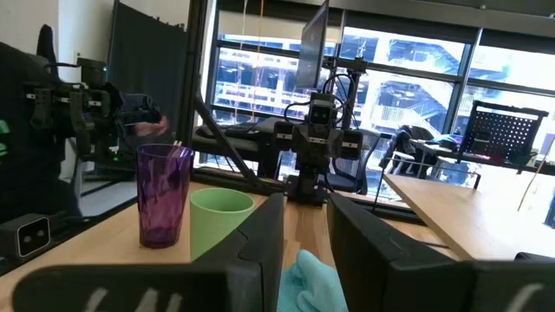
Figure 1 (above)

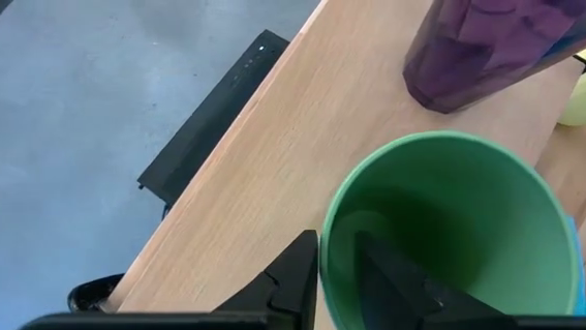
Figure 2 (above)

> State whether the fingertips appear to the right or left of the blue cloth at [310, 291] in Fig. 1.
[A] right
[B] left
[B]
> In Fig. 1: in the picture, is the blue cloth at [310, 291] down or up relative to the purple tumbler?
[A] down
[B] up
[A]
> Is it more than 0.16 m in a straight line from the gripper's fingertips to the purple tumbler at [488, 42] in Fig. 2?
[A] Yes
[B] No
[B]
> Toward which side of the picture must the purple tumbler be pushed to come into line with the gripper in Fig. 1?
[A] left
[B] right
[B]
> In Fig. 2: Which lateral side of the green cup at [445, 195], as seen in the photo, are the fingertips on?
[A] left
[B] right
[A]
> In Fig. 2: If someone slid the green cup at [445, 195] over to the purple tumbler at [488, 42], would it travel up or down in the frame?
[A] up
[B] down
[A]
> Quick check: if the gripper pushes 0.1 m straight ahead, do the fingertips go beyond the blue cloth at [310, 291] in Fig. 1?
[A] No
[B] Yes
[A]
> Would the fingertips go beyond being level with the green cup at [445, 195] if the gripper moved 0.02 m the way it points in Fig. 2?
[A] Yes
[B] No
[B]
